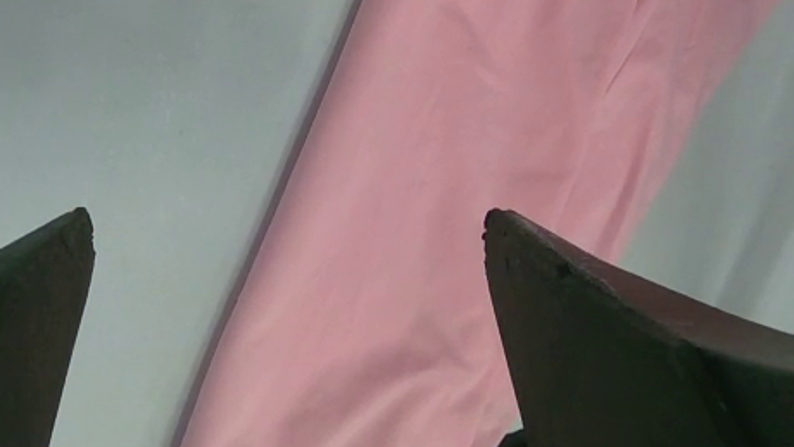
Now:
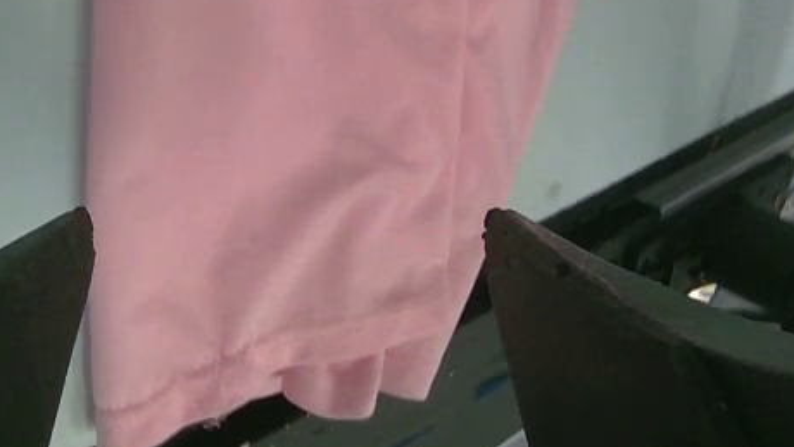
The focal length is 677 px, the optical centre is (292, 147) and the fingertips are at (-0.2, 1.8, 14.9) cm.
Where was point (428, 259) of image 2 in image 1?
out of view
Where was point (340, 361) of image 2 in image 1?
out of view
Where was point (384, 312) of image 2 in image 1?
out of view
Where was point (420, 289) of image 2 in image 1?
out of view
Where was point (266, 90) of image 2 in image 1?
[377, 283]
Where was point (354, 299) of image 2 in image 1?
out of view
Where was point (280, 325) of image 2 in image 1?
out of view
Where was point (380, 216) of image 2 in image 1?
[429, 402]
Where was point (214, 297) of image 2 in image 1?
out of view
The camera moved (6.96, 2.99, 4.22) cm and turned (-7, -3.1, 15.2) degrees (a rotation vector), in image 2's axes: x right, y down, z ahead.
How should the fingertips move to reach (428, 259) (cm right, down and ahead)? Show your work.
In image 1: out of view, so can't triangulate
Estimated depth ≈ 30.0 cm
Right of the camera = (x − centre x) × depth ÷ focal length = (428 − 292) × 30.0 ÷ 677 = 6.0 cm
Down from the camera = (y − centre y) × depth ÷ focal length = (259 − 147) × 30.0 ÷ 677 = 5.0 cm
From the fingertips = (right, down, depth) − fingertips = (6.0, 5.0, 30.0) − (-0.2, 1.8, 14.9) = (6.2, 3.2, 15.1) cm
Is that point where the fingertips would close? no
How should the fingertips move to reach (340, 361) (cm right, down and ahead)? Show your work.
In image 1: out of view, so can't triangulate
Estimated depth ≈ 28.4 cm
Right of the camera = (x − centre x) × depth ÷ focal length = (340 − 292) × 28.4 ÷ 677 = 2.0 cm
Down from the camera = (y − centre y) × depth ÷ focal length = (361 − 147) × 28.4 ÷ 677 = 9.0 cm
From the fingertips = (right, down, depth) − fingertips = (2.0, 9.0, 28.4) − (-0.2, 1.8, 14.9) = (2.2, 7.2, 13.5) cm
Is that point where the fingertips would close? no
